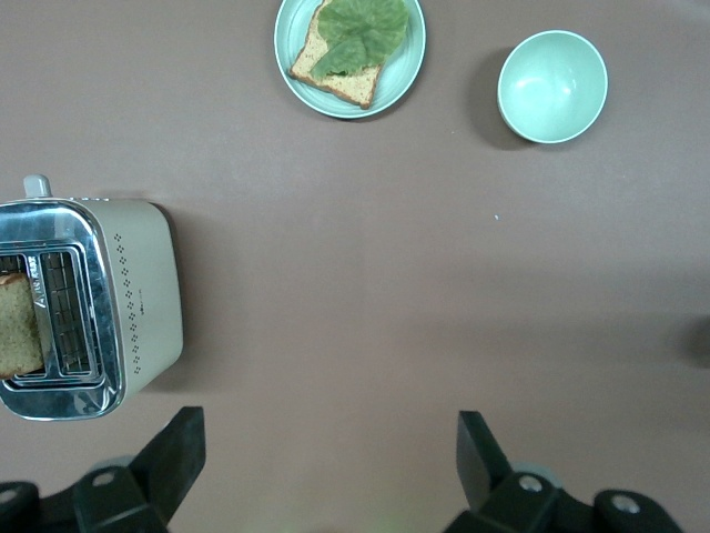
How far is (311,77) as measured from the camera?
56.4 centimetres

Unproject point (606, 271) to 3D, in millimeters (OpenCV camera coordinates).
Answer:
(356, 0, 613)

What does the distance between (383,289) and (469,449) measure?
0.497 m

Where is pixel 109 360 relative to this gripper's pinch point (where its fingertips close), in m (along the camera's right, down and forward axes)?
(-0.270, 0.038, 0.316)

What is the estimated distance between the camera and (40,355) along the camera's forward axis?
48.7 cm

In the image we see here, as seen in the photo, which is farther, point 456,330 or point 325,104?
point 456,330

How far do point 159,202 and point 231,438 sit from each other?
1.233 feet

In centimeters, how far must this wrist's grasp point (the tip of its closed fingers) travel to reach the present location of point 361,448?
54.6

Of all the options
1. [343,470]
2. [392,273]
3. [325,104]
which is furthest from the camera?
[343,470]

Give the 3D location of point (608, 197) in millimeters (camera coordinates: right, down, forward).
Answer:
(350, -104, 598)

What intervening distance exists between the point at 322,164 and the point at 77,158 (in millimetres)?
356

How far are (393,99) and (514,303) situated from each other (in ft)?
1.096

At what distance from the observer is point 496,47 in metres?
0.574

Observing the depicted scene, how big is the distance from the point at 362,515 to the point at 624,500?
2.236ft

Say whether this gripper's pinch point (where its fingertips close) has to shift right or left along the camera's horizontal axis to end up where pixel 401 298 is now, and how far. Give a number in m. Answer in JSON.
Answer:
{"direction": "right", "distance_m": 0.072}

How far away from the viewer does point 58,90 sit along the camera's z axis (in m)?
0.602

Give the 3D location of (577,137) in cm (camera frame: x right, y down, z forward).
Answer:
(30.1, -18.4, 58.7)

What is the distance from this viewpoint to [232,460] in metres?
0.678

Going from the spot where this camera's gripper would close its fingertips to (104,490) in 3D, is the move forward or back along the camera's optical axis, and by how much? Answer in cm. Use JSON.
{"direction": "back", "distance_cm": 6.4}

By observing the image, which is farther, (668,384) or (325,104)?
(668,384)

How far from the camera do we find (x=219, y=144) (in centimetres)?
60.6

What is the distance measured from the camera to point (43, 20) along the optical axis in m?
0.589

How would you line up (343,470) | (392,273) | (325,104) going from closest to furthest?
(325,104)
(392,273)
(343,470)

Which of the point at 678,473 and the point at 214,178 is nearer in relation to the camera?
the point at 214,178

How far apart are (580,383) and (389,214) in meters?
0.381

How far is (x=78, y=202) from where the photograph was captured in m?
0.460

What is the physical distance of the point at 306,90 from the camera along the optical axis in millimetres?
579
